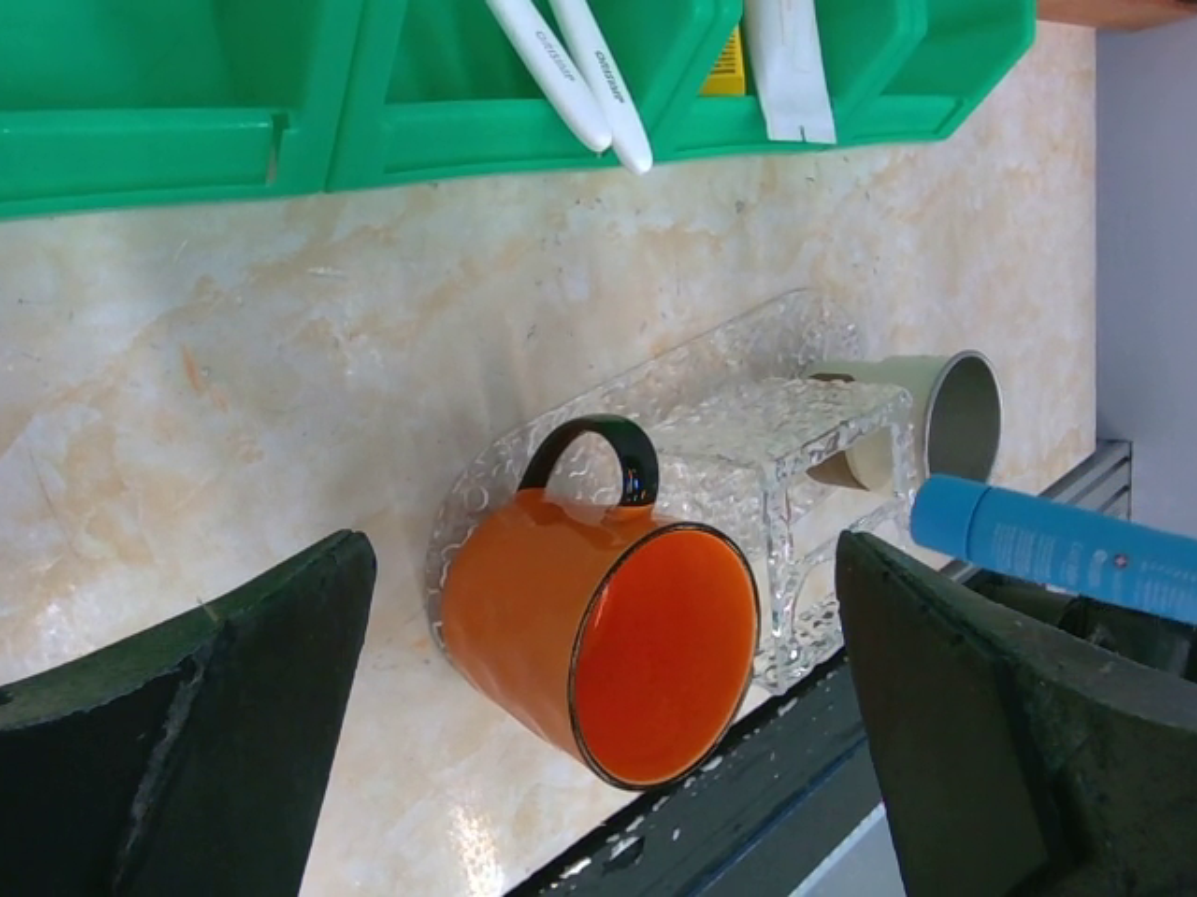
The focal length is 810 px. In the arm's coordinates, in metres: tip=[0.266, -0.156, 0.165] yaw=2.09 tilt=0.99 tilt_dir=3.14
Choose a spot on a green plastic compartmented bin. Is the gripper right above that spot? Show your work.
Green plastic compartmented bin: at (12, 126)
Going straight down, the gripper lands at: (320, 480)
Gap right in the image ≈ -0.084 m
Gap up in the image ≈ 0.086 m
Image right, in the arm's axes = (cos(yaw), sin(yaw)) = (cos(2.09), sin(2.09)) = (-0.496, 0.868)
Image up, in the arm's axes = (-sin(yaw), cos(yaw)) = (-0.868, -0.496)
Move = gap right * image right + gap up * image up = -0.084 * (-0.496, 0.868) + 0.086 * (-0.868, -0.496) = (-0.033, -0.116) m
New position = tip + move = (0.266, -0.156) + (-0.033, -0.116) = (0.233, -0.272) m
Length of the move = sqrt((-0.033)^2 + (-0.116)^2) = 0.121 m
Lined up (within 0.02 m)? 0.121 >= 0.02, so no
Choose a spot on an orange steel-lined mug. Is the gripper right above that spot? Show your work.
Orange steel-lined mug: at (634, 634)
Going straight down, the gripper lands at: (320, 480)
Gap right in the image ≈ 0.103 m
Gap up in the image ≈ -0.060 m
Image right, in the arm's axes = (cos(yaw), sin(yaw)) = (cos(2.09), sin(2.09)) = (-0.496, 0.868)
Image up, in the arm's axes = (-sin(yaw), cos(yaw)) = (-0.868, -0.496)
Move = gap right * image right + gap up * image up = 0.103 * (-0.496, 0.868) + (-0.060) * (-0.868, -0.496) = (0.001, 0.119) m
New position = tip + move = (0.266, -0.156) + (0.001, 0.119) = (0.267, -0.037) m
Length of the move = sqrt(0.001^2 + 0.119^2) = 0.119 m
Lined up (within 0.02 m)? 0.119 >= 0.02, so no
